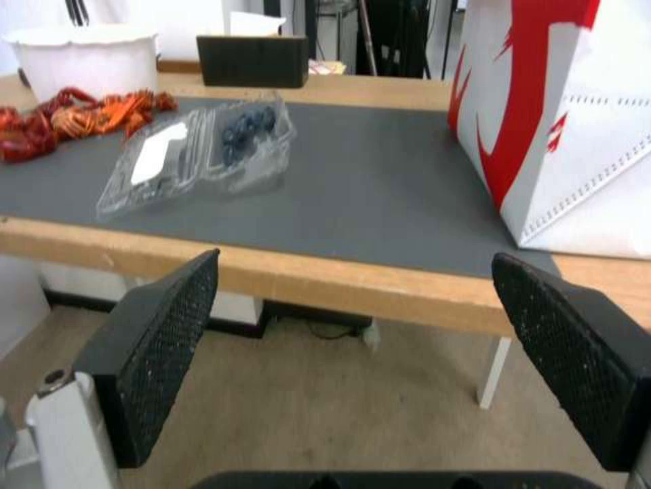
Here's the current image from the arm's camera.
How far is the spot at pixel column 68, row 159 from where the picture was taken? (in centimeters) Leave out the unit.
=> 42.5
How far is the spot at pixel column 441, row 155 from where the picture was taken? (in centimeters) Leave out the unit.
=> 44.3
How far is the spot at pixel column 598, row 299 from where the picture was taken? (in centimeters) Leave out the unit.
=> 8.5
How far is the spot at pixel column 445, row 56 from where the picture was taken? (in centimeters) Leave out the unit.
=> 251.1
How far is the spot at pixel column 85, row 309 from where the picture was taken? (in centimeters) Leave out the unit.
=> 140.8
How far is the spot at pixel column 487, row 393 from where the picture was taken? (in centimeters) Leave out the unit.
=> 105.6
